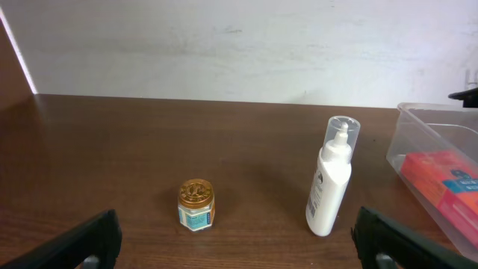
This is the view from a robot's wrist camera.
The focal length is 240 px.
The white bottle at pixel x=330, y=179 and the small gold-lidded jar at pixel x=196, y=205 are 14.3 cm apart.
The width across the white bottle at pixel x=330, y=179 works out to 3.4 cm.
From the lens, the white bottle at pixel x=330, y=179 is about 23.8 cm away.
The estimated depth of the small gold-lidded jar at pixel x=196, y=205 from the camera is 26.4 cm.
